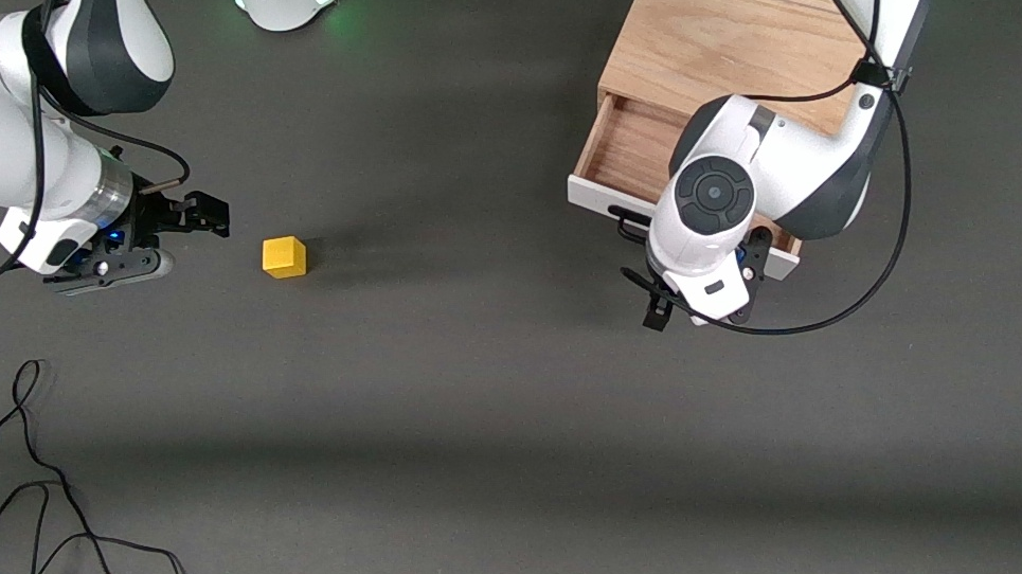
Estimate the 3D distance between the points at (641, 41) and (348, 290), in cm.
58.5
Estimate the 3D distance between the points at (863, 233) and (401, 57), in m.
0.834
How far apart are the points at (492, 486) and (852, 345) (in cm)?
56.5
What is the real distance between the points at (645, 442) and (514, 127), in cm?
55.0
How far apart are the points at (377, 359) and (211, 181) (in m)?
0.429
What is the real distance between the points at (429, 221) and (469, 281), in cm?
12.3
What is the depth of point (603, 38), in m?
1.219
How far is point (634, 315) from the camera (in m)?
1.059
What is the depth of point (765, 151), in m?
0.640
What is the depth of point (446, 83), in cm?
121.6
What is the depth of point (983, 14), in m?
1.216
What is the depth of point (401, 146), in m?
1.172
